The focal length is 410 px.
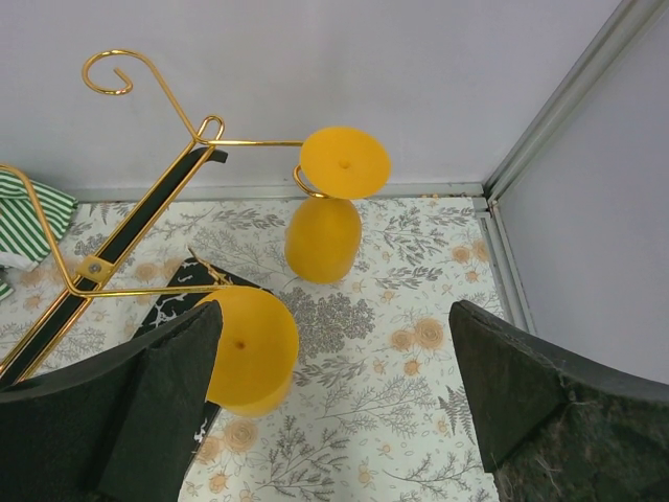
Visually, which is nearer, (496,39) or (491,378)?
(491,378)

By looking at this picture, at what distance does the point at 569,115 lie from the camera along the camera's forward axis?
0.541 meters

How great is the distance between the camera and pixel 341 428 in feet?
1.668

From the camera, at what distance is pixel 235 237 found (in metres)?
0.605

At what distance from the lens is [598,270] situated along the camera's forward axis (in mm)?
510

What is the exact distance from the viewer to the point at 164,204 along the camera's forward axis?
30.5cm

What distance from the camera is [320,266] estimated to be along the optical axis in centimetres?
43.1

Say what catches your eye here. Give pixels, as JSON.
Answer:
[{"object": "gold wine glass rack", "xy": [147, 203]}]

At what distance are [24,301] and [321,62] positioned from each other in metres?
0.486

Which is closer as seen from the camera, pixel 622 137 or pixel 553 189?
pixel 622 137

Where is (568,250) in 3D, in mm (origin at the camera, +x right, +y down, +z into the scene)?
(318, -7, 563)

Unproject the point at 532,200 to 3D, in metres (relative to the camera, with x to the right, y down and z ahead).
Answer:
(0.303, -0.087, 0.635)

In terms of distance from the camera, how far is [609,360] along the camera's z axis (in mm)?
496

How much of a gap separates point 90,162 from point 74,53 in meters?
0.187

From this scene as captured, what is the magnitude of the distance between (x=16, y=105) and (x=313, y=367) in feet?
1.552

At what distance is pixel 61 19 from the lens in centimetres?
38.6

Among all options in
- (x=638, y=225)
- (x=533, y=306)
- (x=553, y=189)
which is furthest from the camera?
(x=533, y=306)

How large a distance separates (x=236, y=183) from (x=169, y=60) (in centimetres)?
22.7
